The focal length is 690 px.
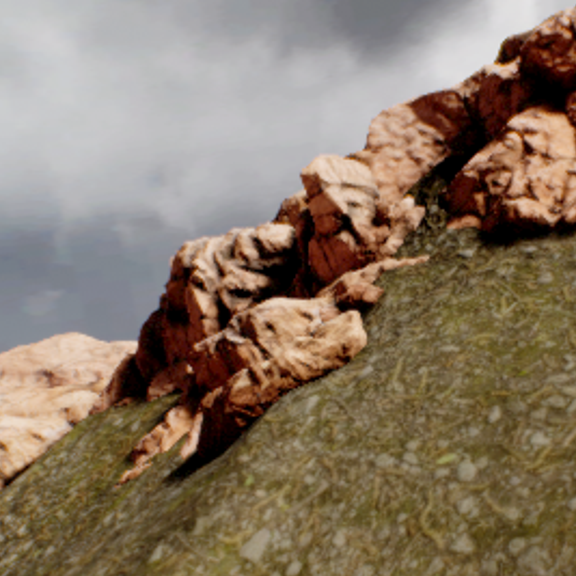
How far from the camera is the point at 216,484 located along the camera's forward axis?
31.5 meters

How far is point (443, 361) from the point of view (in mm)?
32846

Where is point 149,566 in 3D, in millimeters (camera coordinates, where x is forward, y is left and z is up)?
(28248, 5531, -11486)

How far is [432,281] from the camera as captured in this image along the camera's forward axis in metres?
41.0

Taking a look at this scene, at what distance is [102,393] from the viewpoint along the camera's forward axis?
6516 cm

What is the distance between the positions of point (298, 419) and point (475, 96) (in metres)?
31.9

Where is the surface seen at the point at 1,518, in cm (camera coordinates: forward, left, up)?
(5345, 2102, -1750)

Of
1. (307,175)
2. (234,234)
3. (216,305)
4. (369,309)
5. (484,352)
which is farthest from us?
(234,234)

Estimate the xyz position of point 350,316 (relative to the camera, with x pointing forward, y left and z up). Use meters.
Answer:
(41.17, -3.89, -1.83)

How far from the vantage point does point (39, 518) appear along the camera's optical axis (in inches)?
1953

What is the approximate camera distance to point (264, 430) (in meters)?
34.0

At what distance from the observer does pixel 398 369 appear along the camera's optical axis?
3380 cm

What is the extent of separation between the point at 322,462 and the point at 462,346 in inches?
364

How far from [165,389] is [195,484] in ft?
82.2

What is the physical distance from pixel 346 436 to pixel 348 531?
580 cm

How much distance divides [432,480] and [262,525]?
7.32 m

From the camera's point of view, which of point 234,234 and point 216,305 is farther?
point 234,234

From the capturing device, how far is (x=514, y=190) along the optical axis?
4113 centimetres

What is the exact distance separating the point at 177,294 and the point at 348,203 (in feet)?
60.3

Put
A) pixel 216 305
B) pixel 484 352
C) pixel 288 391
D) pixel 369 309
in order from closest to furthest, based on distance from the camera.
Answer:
pixel 484 352 < pixel 288 391 < pixel 369 309 < pixel 216 305

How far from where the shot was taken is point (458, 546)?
73.0 ft

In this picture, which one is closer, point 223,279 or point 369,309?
point 369,309

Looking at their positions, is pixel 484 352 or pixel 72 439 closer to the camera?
pixel 484 352
